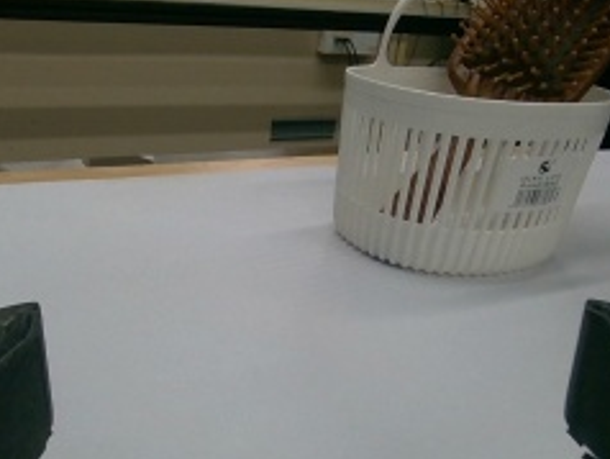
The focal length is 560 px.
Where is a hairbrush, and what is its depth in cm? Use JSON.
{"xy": [547, 29], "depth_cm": 31.0}
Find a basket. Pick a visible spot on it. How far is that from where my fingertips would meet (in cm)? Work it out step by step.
Where the fingertips would meet: at (294, 327), depth ≈ 11.4 cm
Basket: at (462, 167), depth ≈ 29.0 cm
Ahead = object depth − fingertip depth = 29.0 − 11.4 = 17.6 cm
Right of the fingertips ≈ 10.3 cm
Down from the fingertips ≈ -7.1 cm
Total distance = √(ahead² + right² + down²) = √(17.6² + 10.3² + (-7.1)²) = 21.6 cm
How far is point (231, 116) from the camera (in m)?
1.542
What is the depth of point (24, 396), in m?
0.083
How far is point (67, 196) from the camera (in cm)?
40.5
